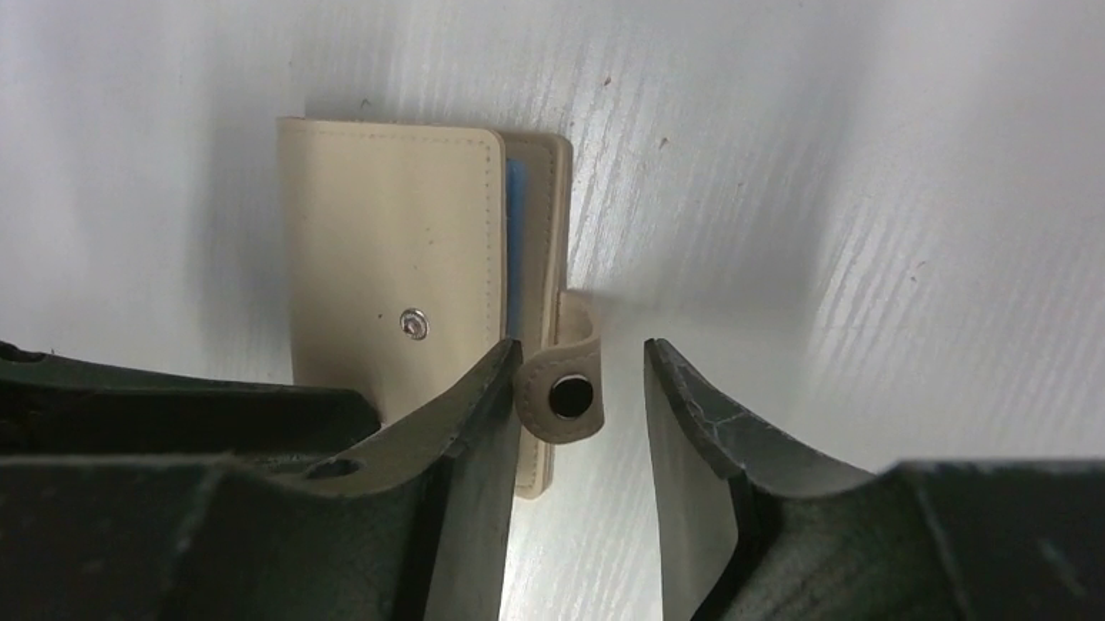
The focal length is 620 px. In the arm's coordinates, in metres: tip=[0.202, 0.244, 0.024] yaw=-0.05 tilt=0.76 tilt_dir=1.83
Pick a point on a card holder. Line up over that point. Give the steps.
Card holder: at (424, 206)
Going straight down, the gripper lands at: (581, 349)
Offset right in the picture: about -0.044 m
Offset up in the picture: about 0.034 m
Picture right, in the arm's axes = (cos(yaw), sin(yaw)) = (cos(-0.05), sin(-0.05)) = (0.999, -0.050)
Picture up, in the arm's axes = (-sin(yaw), cos(yaw)) = (0.050, 0.999)
Move = offset right * picture right + offset up * picture up = -0.044 * (0.999, -0.050) + 0.034 * (0.050, 0.999) = (-0.042, 0.036) m
Target = tip + move = (0.202, 0.244) + (-0.042, 0.036) = (0.160, 0.280) m
Distance to move = sqrt((-0.042)^2 + 0.036^2) = 0.055 m
Already lined up (within 0.02 m)? 0.055 >= 0.02, so no
